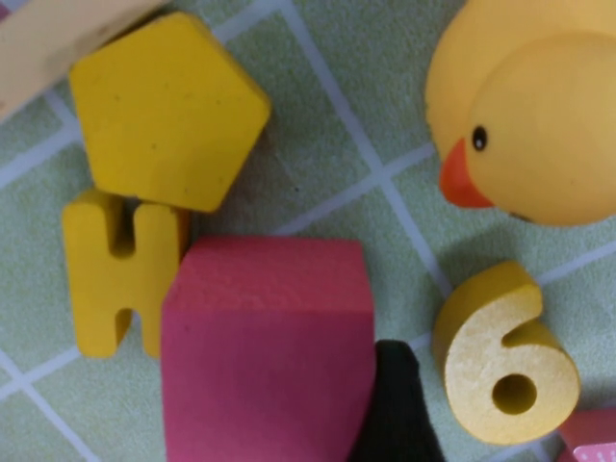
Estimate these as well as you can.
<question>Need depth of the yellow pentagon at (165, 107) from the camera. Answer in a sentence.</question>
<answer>The yellow pentagon at (165, 107) appears at a camera distance of 4.0 inches.</answer>
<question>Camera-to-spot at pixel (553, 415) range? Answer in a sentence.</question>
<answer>The distance from the camera to the spot at pixel (553, 415) is 4.9 inches.</answer>
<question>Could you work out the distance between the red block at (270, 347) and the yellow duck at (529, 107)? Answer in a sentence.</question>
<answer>Taking depth into account, the red block at (270, 347) and the yellow duck at (529, 107) are 2.0 inches apart.</answer>
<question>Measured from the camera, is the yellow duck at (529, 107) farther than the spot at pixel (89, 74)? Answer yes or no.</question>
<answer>no</answer>
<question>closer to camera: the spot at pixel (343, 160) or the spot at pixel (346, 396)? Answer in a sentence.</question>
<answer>Of the spot at pixel (343, 160) and the spot at pixel (346, 396), nearest the camera position is the spot at pixel (346, 396).</answer>
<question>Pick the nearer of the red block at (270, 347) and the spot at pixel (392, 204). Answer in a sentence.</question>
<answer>Of the red block at (270, 347) and the spot at pixel (392, 204), the shallower in depth is the red block at (270, 347).</answer>
